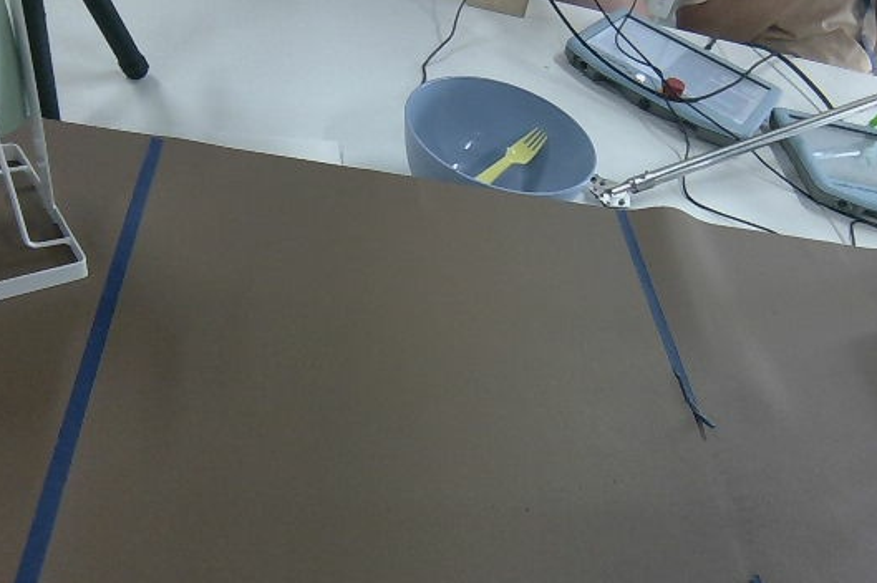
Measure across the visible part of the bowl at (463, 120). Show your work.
Actual size ~ 19.4 cm
Opposite edges: (404, 119), (594, 151)
Apparent size = sqrt((594 - 404)**2 + (151 - 119)**2) = 193 px
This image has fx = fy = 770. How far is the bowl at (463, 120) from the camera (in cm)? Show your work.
Depth = focal length * actual size / apparent size = 770 * 19.4 / 193 = 77.4 cm
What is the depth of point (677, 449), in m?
0.54
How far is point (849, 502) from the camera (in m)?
0.55
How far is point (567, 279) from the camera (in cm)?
62.7
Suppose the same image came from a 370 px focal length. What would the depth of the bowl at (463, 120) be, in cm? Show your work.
Depth = focal length * actual size / apparent size = 370 * 19.4 / 193 = 37.2 cm
